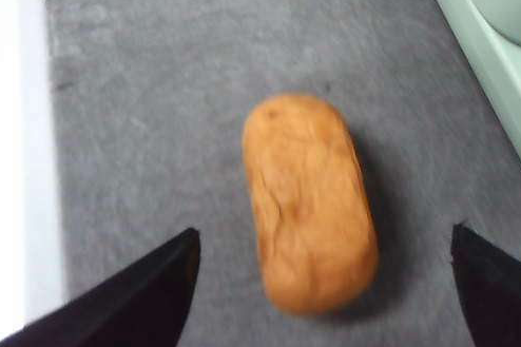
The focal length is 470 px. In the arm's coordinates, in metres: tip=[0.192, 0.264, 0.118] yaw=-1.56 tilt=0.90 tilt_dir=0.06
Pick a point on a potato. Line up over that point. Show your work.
Potato: at (317, 243)
Going straight down, the gripper lands at: (335, 286)
Gap right in the picture ≈ -0.006 m
Gap up in the picture ≈ 0.014 m
Picture right, in the arm's axes = (cos(yaw), sin(yaw)) = (cos(-1.56), sin(-1.56)) = (0.011, -1.000)
Picture up, in the arm's axes = (-sin(yaw), cos(yaw)) = (1.000, 0.011)
Move = gap right · picture right + gap up · picture up = -0.006 · (0.011, -1.000) + 0.014 · (1.000, 0.011) = (0.014, 0.006) m
Target = tip + move = (0.192, 0.264) + (0.014, 0.006) = (0.206, 0.270) m
Distance to move = √(0.014² + 0.006²) = 0.015 m
Lined up already (within 0.02 m)? 0.015 < 0.02, so yes
